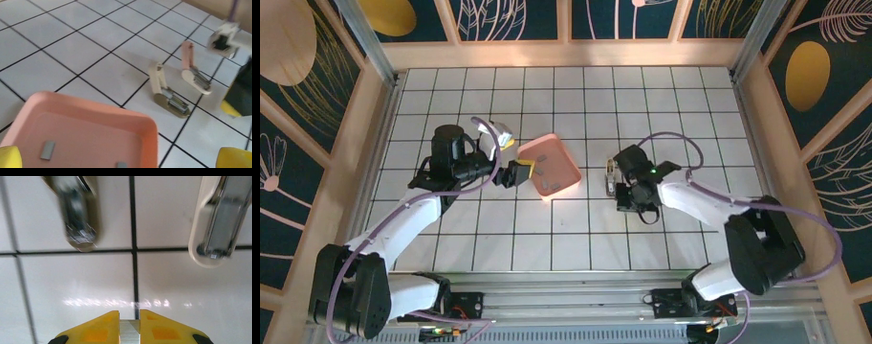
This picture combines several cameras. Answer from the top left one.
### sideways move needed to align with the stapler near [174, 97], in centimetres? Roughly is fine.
Right: 10 cm.

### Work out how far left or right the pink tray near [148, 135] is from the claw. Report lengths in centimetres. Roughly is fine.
Right: 4 cm.

